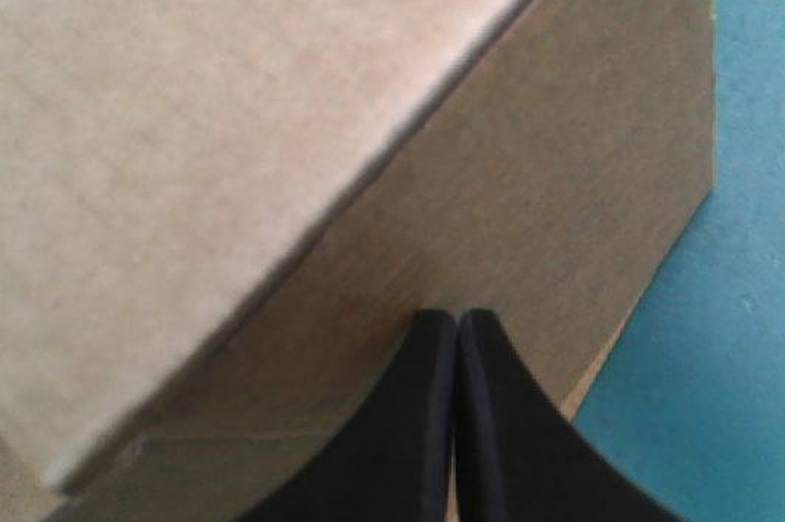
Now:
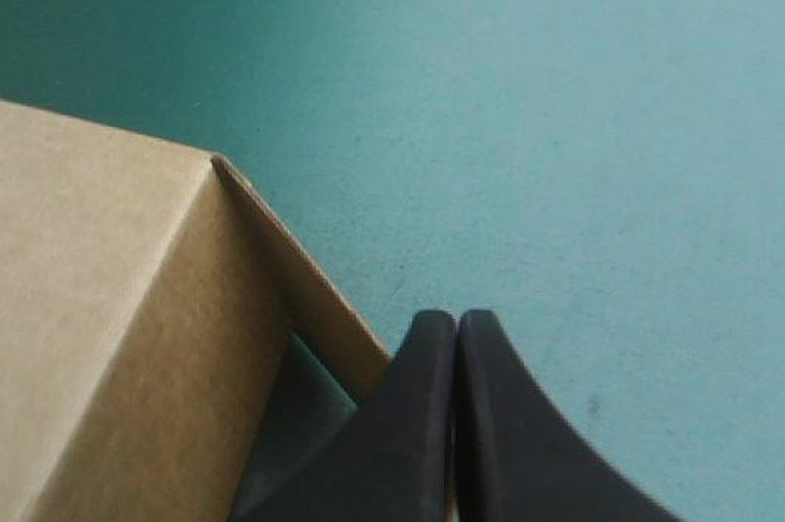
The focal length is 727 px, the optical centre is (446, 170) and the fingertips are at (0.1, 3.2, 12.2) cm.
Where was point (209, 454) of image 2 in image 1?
[577, 270]
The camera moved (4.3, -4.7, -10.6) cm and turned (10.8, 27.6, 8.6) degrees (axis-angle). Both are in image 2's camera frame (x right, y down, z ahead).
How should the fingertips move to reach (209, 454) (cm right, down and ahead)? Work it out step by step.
In image 1: (577, 270)
Lens distortion: small
Corrected for the turn = (577, 270) rotated by (-10.8, -27.6, -8.6) degrees = (243, 427)
Shift in x = 243 − 209 = 34 px
Pixels from centre = 243 − 446 = -203 px
Depth = (focal length × move right − pixels from centre × move ahead) / shift = (727 × 4.3 − (-203) × (-10.6)) / 34 = (3126.1 − 2151.8) / 34 = 974.3 / 34 = 28.7 cm
Right of the camera ≈ -9.3 cm
Down from the camera ≈ 11.1 cm
Offset = (right, down, depth) − fingertips = (-9.3, 11.1, 28.7) − (0.1, 3.2, 12.2) = (-9.4, 7.9, 16.5) cm
Would closing now pinch that exact spot? no
